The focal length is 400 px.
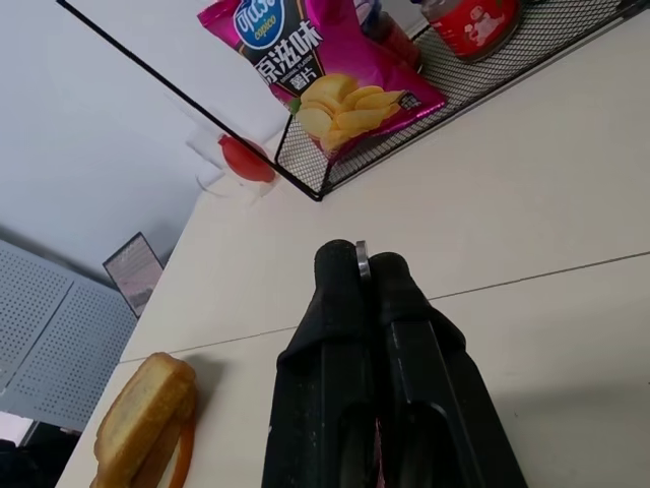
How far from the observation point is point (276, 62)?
0.349 metres

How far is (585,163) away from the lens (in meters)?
0.217

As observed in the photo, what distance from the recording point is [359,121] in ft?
1.217

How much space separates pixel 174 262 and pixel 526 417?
726mm

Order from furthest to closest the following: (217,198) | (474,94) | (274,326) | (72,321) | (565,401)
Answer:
(72,321), (217,198), (274,326), (474,94), (565,401)

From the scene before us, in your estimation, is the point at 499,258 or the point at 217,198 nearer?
the point at 499,258

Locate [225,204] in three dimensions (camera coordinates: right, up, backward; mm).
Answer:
(-172, 69, -723)

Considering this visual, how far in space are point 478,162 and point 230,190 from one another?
39.2 cm

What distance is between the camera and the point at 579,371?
165mm

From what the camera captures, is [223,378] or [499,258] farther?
[223,378]

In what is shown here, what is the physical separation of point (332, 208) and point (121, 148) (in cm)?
66.5

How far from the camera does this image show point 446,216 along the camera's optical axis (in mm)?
279

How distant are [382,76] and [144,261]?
95.0 cm

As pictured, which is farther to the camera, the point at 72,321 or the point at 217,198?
the point at 72,321

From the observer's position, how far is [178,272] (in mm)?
725

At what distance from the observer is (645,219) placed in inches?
7.00

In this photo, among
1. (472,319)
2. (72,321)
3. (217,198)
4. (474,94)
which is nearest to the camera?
(472,319)

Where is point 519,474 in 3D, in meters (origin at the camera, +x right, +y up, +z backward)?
(0.027, -0.032, -0.054)

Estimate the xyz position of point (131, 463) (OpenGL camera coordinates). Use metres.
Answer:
(-0.168, -0.196, -0.349)

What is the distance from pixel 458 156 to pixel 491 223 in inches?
3.14

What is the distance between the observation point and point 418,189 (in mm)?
320

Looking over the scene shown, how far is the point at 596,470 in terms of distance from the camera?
143mm
